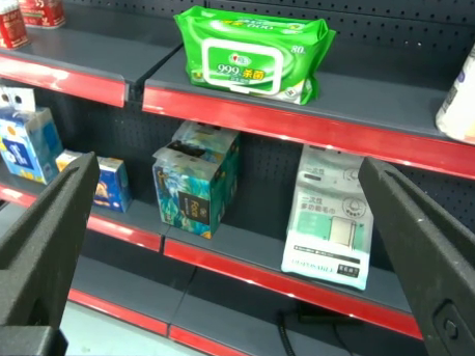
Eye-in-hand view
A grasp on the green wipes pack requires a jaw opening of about 10.9cm.
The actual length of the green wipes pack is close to 18.9cm.
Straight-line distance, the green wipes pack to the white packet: 43.1cm.
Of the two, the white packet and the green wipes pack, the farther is the white packet.
